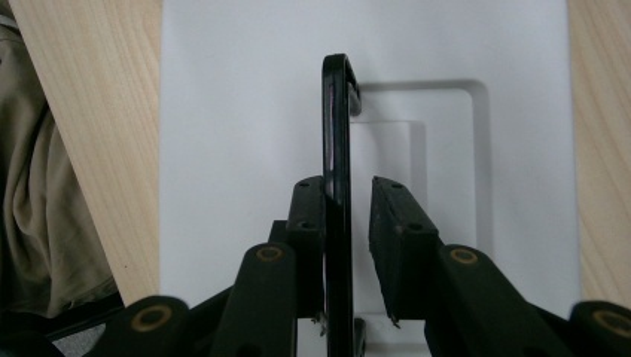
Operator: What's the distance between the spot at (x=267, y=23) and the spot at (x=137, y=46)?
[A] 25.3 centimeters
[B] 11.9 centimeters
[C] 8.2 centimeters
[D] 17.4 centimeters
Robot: C
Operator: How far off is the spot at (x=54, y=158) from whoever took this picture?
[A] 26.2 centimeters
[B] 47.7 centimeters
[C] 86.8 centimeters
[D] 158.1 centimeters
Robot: A
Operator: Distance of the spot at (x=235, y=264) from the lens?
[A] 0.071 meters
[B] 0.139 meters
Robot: B
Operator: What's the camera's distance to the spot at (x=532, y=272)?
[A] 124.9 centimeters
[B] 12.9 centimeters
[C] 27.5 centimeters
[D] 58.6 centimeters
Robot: B
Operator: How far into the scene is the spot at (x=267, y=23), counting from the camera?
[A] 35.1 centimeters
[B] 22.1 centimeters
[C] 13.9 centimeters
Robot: C
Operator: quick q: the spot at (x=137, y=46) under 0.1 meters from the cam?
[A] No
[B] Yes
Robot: A
